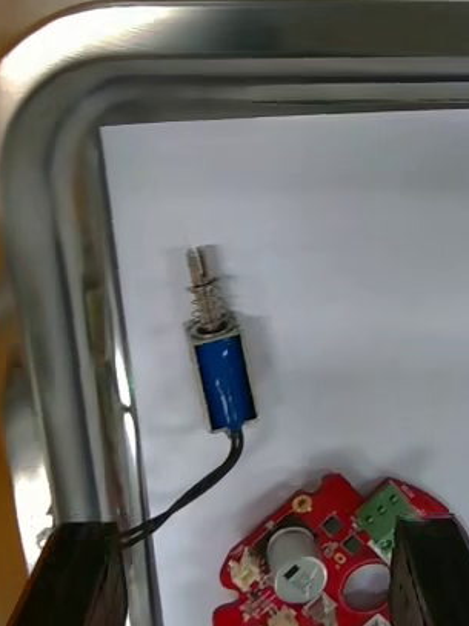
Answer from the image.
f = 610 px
Would the metal tray @ [45, 239] be more than 30 centimetres from the camera in this shot? Format: JSON

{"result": false}

Compute the depth of the round red circuit board @ [315, 591] in camera coordinates. In cm, please. Format: JSON

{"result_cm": 18.5}

Length of the straight line joining the spot at pixel [125, 165] and the metal tray @ [45, 239]? In cm, please. Format: JSON

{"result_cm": 2.8}

Tell me the distance from the viewpoint to the spot at pixel [368, 276]. In cm, please. Format: JSON

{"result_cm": 17.2}

How far back from the lens is the spot at pixel [11, 156]? In cm, please. Format: JSON

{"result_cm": 13.3}

the spot at pixel [0, 17] further from lens than the spot at pixel [214, 463]
Format: JSON

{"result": false}

